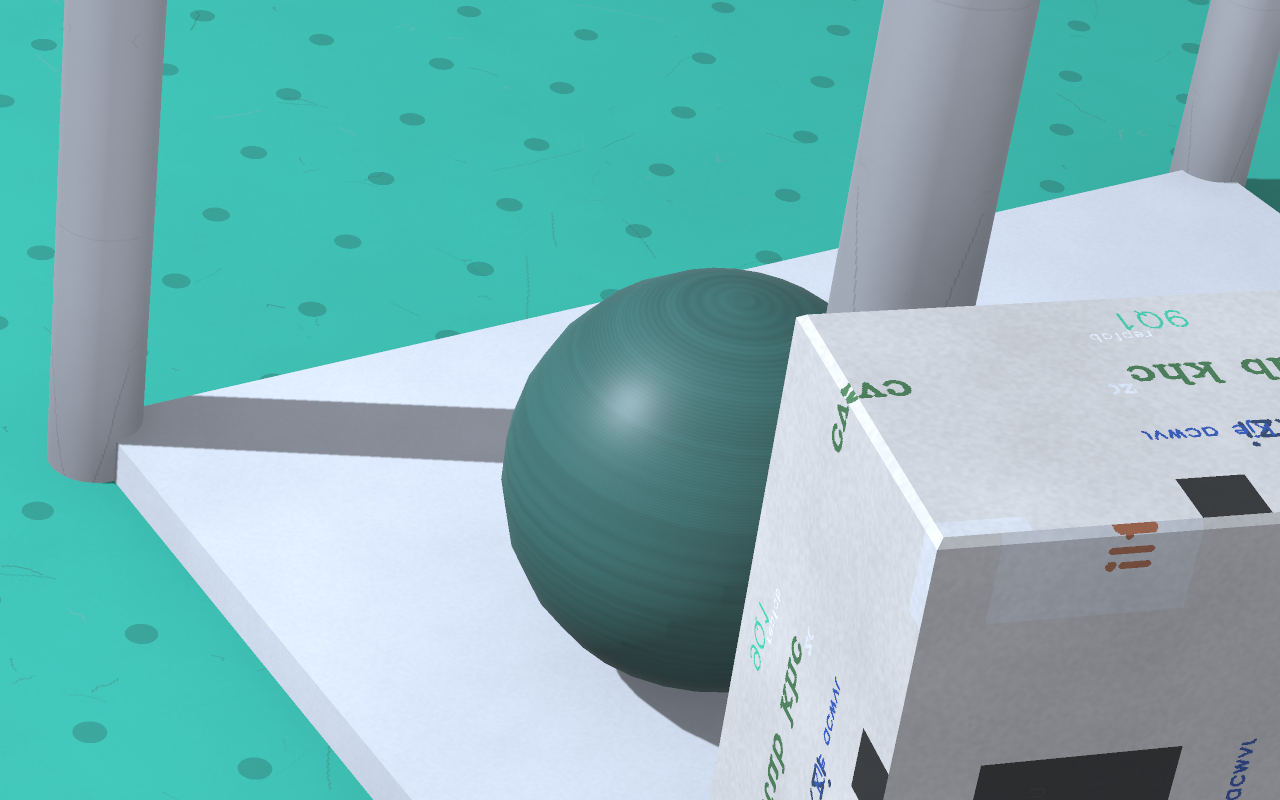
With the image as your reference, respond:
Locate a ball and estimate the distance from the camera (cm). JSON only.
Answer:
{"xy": [653, 468], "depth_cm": 50.3}

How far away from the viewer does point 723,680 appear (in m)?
0.522

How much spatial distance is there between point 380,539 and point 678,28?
0.224 meters

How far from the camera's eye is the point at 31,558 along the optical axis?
1.852 feet

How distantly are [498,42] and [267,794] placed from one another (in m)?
0.261

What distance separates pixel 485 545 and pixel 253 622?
0.044 m

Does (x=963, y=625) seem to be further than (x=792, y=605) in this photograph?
No

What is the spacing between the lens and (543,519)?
20.29 inches

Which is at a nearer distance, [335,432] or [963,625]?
[963,625]

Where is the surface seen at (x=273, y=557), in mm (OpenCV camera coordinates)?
(-60, 26, 559)

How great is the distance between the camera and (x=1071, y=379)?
1.108 feet

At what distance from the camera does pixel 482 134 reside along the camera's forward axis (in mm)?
706

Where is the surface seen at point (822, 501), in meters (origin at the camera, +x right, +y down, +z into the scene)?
(0.018, 0.010, 0.338)

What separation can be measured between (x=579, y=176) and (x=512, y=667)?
0.581 feet

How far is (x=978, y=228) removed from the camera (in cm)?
36.8

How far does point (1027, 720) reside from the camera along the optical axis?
0.327m

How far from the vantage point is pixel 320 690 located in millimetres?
532

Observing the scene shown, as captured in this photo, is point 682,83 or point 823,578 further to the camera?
point 682,83
